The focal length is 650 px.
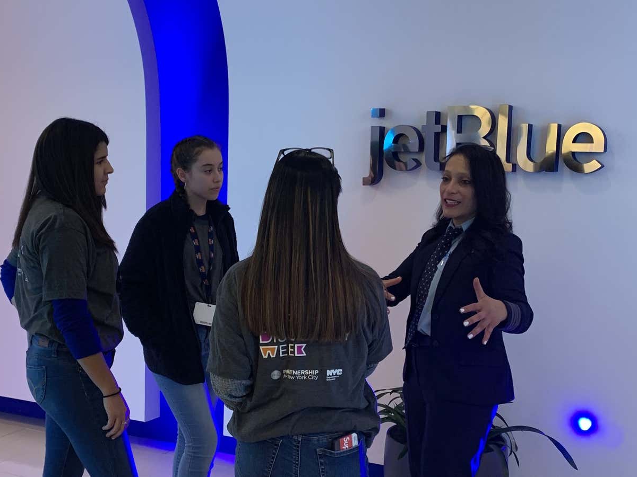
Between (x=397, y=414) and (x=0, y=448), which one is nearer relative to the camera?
(x=397, y=414)

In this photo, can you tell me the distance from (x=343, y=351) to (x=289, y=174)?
0.45m

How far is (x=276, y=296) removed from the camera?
1.53 metres

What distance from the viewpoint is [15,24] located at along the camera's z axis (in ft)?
13.7

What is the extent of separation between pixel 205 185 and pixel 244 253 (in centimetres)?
129

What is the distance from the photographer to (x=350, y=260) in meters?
1.62

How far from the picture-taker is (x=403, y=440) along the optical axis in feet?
9.48

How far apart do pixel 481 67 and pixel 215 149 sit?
1340 millimetres

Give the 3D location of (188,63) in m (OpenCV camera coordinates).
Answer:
(-0.81, -1.09, 4.03)

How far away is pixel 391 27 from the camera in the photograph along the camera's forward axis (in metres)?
3.29

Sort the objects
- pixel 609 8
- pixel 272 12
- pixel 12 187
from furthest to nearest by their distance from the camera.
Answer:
pixel 12 187
pixel 272 12
pixel 609 8

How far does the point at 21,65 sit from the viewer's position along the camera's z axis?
166 inches

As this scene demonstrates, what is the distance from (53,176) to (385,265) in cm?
191

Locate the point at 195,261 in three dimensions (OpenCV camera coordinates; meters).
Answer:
(-0.49, 0.09, 2.57)

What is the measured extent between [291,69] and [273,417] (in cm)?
243

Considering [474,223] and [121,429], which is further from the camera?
[474,223]

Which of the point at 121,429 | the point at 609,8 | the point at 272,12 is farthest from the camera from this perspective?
the point at 272,12

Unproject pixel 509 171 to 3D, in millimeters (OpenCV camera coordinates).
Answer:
(889, -313, 3087)

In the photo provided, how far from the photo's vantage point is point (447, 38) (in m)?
3.17

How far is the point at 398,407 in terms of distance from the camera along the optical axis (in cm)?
306

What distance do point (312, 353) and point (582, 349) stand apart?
190 centimetres

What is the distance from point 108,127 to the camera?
399cm

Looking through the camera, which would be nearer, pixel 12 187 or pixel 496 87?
pixel 496 87
